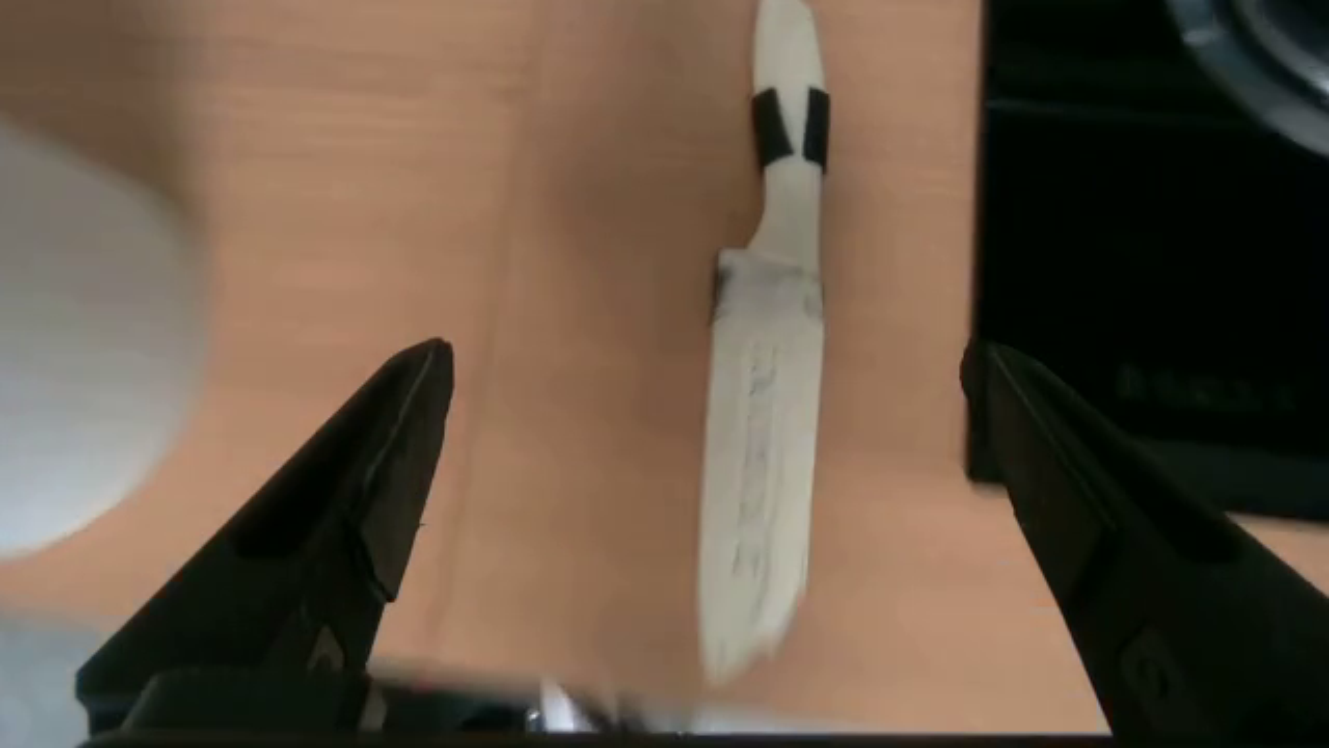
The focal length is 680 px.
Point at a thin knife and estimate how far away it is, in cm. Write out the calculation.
Location: (765, 414)
Opposite edges: (712, 338), (824, 346)
Span in pixels = √((824 - 712)² + (346 - 338)²) = 112 px
Actual span ≈ 4.3 cm
Distance from the camera = focal length · actual span / span in pixels = 680 · 4.3 / 112 = 26.1 cm
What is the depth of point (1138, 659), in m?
0.08
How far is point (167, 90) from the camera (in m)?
0.32
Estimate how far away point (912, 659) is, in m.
0.26
